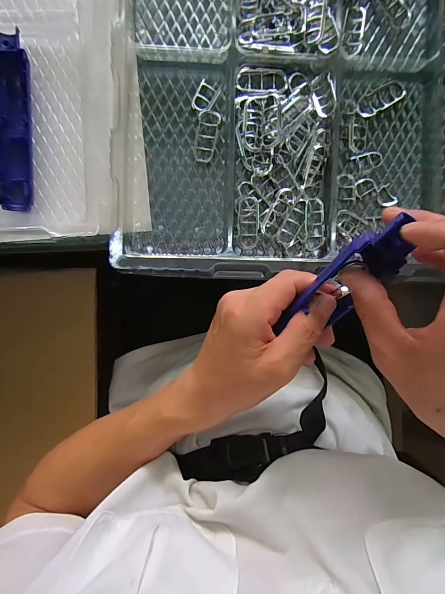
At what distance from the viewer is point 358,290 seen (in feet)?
0.701

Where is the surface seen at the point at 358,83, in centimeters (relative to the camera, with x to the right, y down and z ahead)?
(14.4, -22.7, 35.0)

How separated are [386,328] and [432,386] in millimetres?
40

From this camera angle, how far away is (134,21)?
33.8 cm

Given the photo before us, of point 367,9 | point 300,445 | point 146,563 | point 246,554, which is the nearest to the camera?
point 146,563

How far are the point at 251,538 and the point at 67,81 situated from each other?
1.492 feet

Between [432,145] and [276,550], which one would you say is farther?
[432,145]

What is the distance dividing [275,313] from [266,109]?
0.226 metres

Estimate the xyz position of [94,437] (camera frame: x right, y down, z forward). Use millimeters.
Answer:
(-119, 131, 307)

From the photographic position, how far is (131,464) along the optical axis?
0.968 ft

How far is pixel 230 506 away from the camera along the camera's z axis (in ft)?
0.844

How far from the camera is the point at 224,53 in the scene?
1.122 ft

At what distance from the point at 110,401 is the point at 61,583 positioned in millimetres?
263

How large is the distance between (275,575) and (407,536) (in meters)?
0.098

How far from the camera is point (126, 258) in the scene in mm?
313

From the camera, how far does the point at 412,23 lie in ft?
1.142

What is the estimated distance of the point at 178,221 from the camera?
34.9 cm

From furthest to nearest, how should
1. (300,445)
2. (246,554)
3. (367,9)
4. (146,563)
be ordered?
(367,9), (300,445), (246,554), (146,563)

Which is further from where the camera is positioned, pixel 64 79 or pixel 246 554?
pixel 64 79

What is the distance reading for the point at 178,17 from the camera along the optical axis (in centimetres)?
34.3

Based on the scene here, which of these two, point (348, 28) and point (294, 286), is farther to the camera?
point (348, 28)

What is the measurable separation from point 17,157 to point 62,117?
2.47 inches

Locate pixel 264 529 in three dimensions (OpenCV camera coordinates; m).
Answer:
(0.032, 0.179, 0.254)
